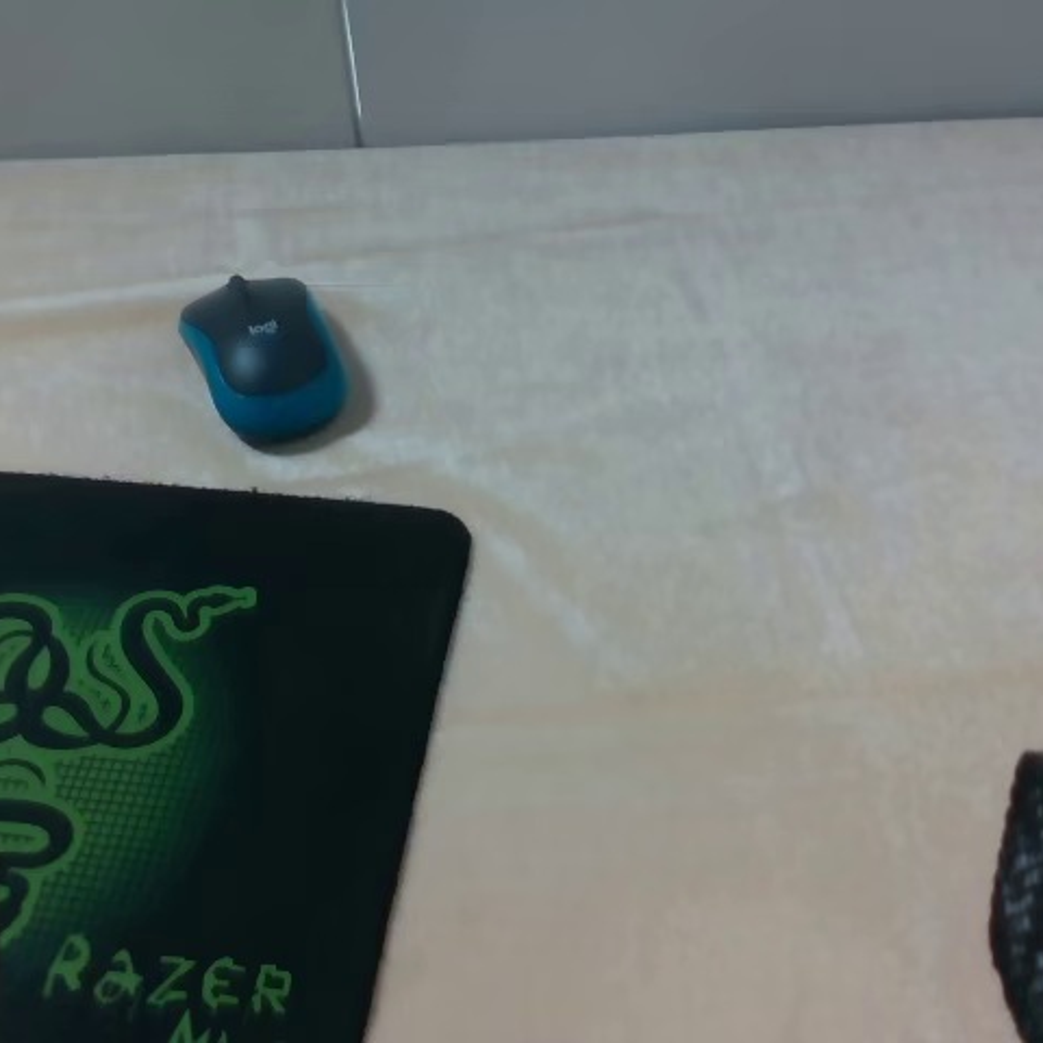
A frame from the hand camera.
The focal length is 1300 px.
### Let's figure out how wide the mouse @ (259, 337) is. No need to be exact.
2 inches.

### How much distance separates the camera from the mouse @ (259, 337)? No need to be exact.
20 inches.

